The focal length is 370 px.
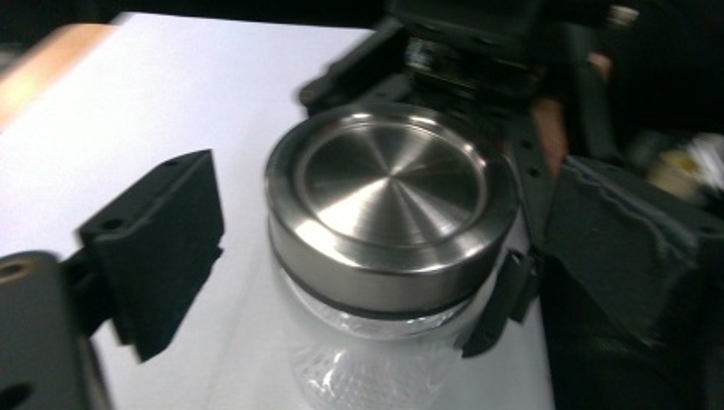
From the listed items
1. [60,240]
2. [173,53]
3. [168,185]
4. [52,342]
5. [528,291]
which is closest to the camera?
[52,342]

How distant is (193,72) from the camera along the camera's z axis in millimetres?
421

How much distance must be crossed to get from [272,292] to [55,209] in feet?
0.67

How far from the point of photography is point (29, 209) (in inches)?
11.96

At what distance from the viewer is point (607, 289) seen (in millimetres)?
77

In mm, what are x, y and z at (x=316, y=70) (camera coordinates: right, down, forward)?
(-52, -153, 422)

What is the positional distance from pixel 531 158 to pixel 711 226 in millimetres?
75

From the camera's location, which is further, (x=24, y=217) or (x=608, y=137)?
(x=24, y=217)

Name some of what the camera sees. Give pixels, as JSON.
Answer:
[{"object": "glass jar", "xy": [376, 359]}]

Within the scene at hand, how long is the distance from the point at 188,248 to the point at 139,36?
0.51 meters

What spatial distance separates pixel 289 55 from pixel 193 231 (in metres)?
0.41

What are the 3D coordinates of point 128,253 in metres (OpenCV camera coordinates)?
(-0.042, 0.009, 0.066)

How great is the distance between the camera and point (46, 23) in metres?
1.26

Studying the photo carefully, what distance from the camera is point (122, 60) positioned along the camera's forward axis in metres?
0.44

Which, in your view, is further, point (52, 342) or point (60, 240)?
point (60, 240)

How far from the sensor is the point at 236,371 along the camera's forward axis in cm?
22.6

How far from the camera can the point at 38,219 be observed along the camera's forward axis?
29.8cm

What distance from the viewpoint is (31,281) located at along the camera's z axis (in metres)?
0.06
